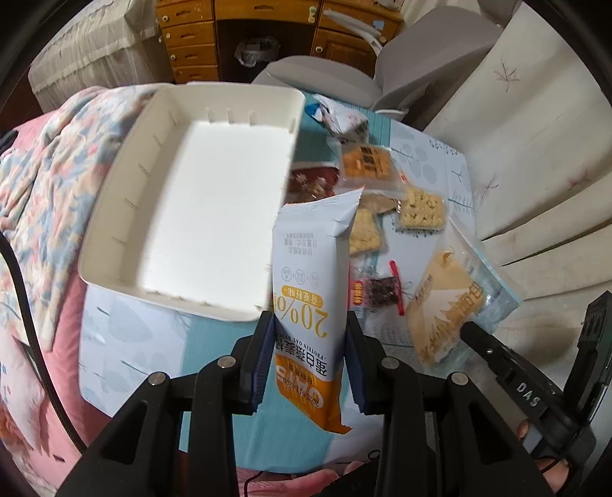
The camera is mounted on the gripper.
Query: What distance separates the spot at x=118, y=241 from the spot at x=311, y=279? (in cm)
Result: 31.7 cm
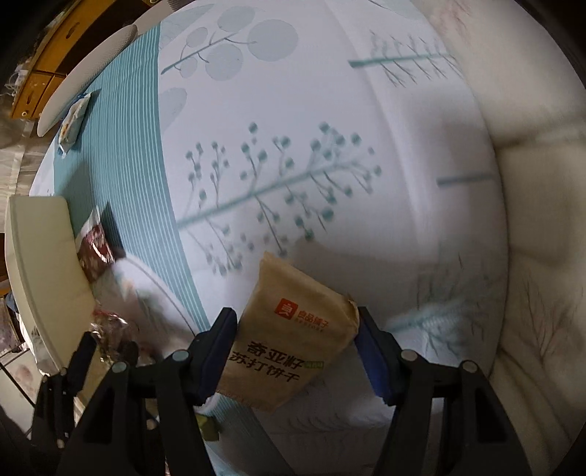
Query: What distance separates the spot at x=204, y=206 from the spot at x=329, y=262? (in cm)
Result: 8.1 cm
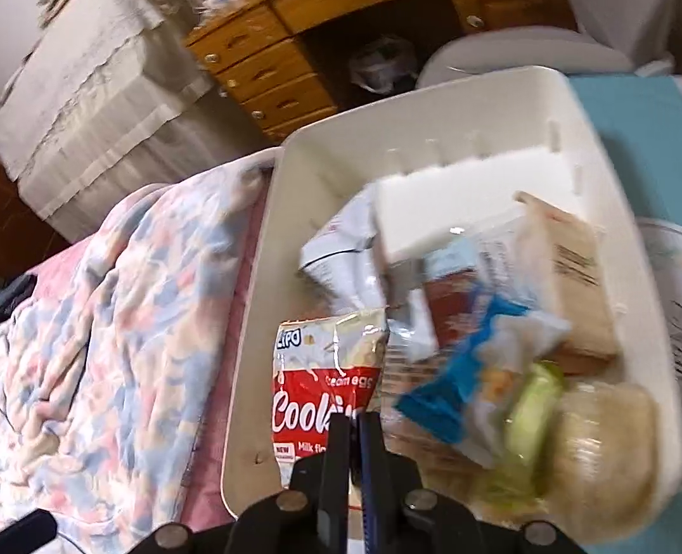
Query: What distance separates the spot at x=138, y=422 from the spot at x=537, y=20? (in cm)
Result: 135.4 cm
